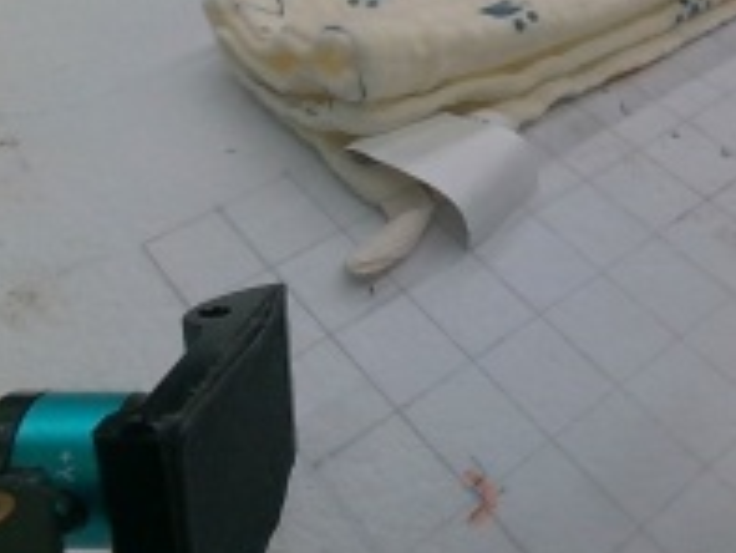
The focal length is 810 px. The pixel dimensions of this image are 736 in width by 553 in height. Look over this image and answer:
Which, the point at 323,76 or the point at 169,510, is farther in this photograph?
the point at 323,76

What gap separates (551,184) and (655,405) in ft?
0.220

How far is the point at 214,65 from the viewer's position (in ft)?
0.785

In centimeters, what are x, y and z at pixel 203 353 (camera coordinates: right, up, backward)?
(-1.6, -0.8, -8.4)

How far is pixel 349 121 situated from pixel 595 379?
0.271 ft

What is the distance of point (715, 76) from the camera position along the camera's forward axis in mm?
231

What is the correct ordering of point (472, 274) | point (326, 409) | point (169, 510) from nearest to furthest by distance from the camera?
point (169, 510) < point (326, 409) < point (472, 274)

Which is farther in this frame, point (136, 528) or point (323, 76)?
point (323, 76)

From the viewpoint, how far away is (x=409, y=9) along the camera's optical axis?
8.63 inches

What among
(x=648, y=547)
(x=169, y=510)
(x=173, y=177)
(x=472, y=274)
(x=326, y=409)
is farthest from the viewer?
(x=173, y=177)

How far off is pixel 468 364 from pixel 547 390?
0.017m

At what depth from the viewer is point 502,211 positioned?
193mm

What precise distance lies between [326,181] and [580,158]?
66mm

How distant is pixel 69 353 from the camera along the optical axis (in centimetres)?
17.5

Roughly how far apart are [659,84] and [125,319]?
6.27 inches

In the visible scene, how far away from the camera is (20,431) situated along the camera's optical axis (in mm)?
80

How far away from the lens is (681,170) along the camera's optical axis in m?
0.205

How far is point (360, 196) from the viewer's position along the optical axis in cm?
20.3

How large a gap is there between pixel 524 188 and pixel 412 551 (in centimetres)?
9.5

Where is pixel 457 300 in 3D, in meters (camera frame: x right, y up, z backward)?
(0.020, -0.005, -0.180)

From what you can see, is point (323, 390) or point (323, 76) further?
point (323, 76)

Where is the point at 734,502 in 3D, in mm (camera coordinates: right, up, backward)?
(69, -43, -145)

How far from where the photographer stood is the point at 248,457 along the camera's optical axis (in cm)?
8.3
